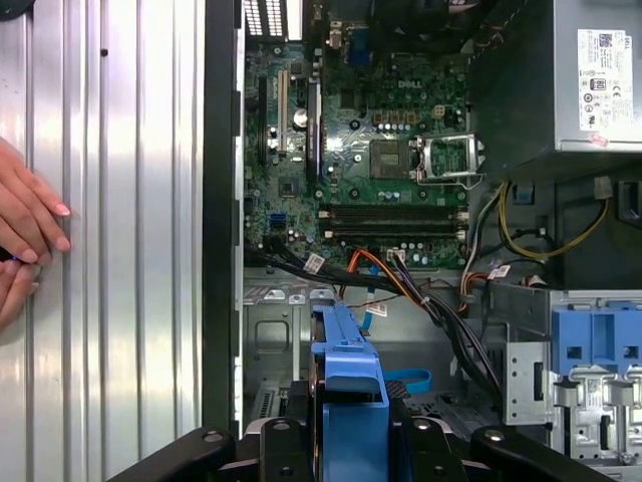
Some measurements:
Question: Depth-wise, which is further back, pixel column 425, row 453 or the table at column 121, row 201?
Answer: The table at column 121, row 201.

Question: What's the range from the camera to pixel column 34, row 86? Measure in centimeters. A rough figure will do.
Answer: Around 44 centimeters.

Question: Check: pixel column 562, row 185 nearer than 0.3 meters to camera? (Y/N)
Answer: N.

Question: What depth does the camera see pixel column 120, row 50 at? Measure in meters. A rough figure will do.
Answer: Around 0.44 meters.

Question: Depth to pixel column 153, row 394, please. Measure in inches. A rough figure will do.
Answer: Around 17 inches.

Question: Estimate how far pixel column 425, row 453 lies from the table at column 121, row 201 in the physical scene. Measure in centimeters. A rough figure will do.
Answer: Around 43 centimeters.

